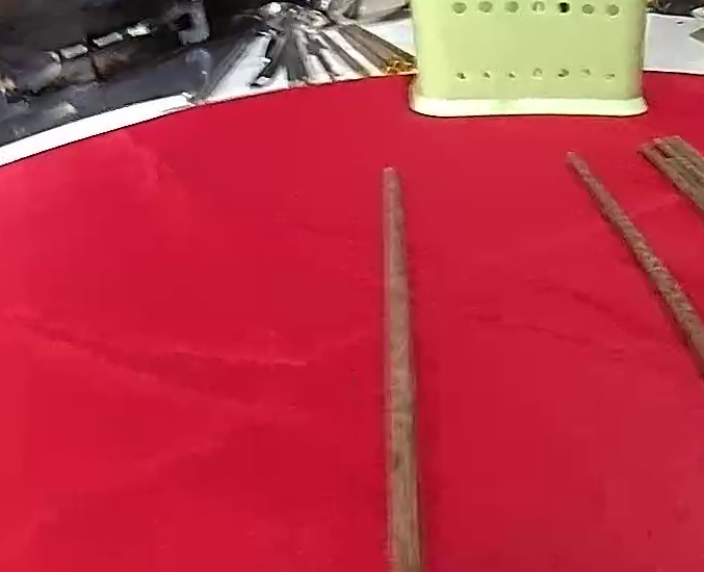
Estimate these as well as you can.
Q1. Tell me whether the point at 222,195 is closer to the camera than the point at 140,128.
A1. yes

Q2. Estimate depth: the point at 310,31.
A2. about 679 mm

Q3. What's the distance between the point at 284,538 and the point at 222,195?
A3. about 205 mm

Q4. Estimate how far from the lens the point at 538,17 is.
A4. about 332 mm

Q5. camera to the point at 284,538 distance pls
A5. about 143 mm

Q6. Now find how far the point at 140,128 is from the point at 437,270.
A6. about 304 mm

